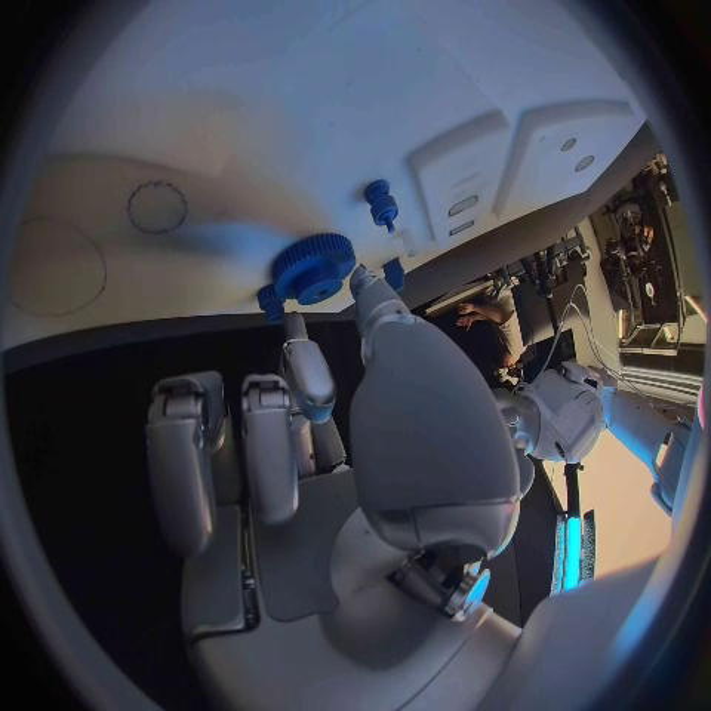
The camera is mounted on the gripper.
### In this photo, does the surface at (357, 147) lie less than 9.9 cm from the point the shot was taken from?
yep

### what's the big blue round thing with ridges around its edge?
it's a toothed gear.

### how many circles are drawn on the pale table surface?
two

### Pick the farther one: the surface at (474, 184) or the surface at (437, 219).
surface at (437, 219)

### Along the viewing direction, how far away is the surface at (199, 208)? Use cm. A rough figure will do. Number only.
6

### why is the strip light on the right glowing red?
it isn't red, the strip light is glowing cyan.

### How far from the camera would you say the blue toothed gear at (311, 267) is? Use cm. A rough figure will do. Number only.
12

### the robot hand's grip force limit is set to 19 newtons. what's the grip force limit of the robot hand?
19 newtons

